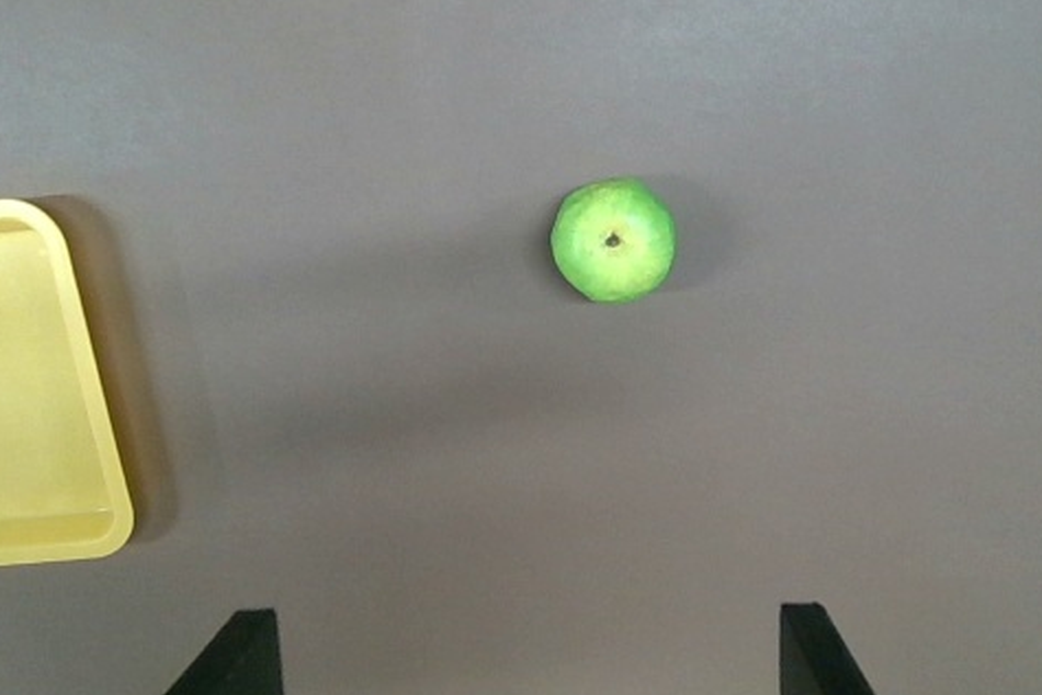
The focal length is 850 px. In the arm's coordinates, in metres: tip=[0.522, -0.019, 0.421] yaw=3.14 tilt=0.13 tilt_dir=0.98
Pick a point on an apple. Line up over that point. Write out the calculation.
Apple: at (615, 242)
Going straight down, the gripper lands at: (605, 279)
Gap right in the picture ≈ 0.006 m
Gap up in the picture ≈ 0.023 m
Picture right, in the arm's axes = (cos(yaw), sin(yaw)) = (cos(3.14), sin(3.14)) = (-1.000, 0.002)
Picture up, in the arm's axes = (-sin(yaw), cos(yaw)) = (-0.002, -1.000)
Move = gap right × picture right + gap up × picture up = 0.006 × (-1.000, 0.002) + 0.023 × (-0.002, -1.000) = (-0.006, -0.023) m
Target = tip + move = (0.522, -0.019) + (-0.006, -0.023) = (0.516, -0.042) m
Distance to move = √((-0.006)² + (-0.023)²) = 0.024 m
Lined up before moving (within 0.02 m)? 0.024 ≥ 0.02, so no
